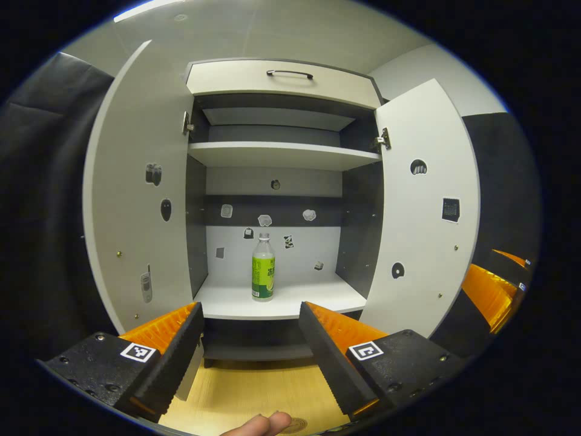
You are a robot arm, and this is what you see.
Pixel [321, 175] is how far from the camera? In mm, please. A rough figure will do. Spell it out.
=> Six hundred seventy-four millimetres.
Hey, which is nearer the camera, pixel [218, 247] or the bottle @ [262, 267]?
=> The bottle @ [262, 267].
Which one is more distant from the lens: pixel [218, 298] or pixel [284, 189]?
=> Pixel [284, 189].
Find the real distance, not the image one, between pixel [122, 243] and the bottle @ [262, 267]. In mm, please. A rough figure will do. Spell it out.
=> Three hundred fifty-three millimetres.
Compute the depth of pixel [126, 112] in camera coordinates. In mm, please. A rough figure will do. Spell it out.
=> One hundred twenty-four millimetres.
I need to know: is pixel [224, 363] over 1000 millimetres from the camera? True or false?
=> False.
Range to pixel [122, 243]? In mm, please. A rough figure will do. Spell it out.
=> One hundred forty-seven millimetres.
